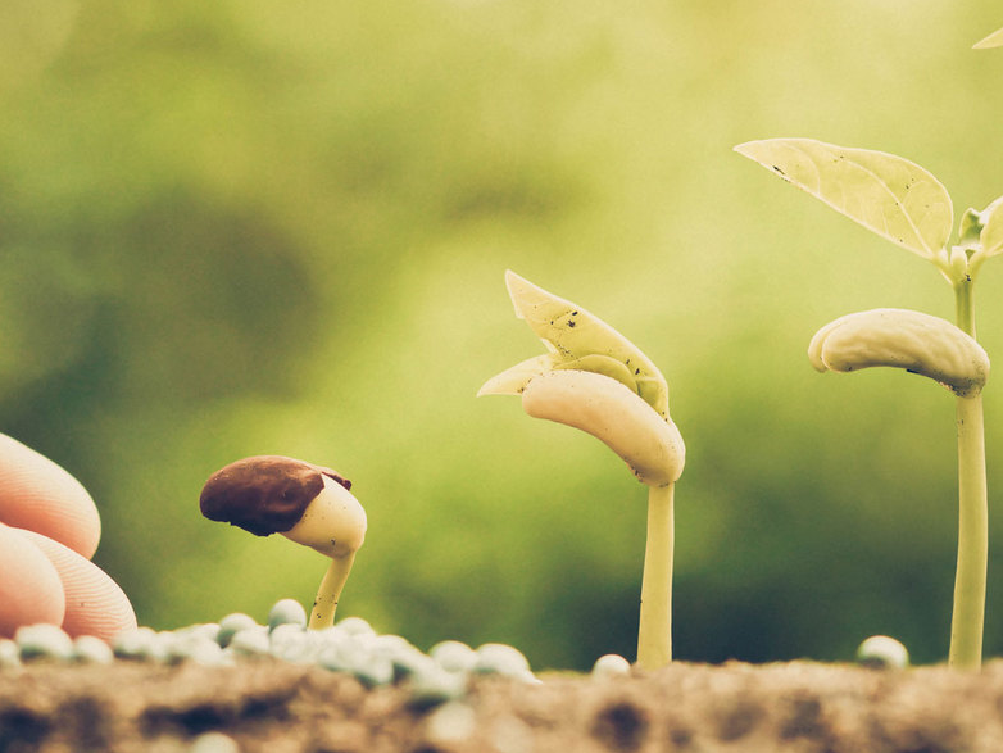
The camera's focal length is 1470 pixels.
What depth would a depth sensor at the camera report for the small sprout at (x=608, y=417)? 16 centimetres
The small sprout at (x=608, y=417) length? 5 centimetres
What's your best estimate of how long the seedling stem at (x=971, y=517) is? 4 centimetres
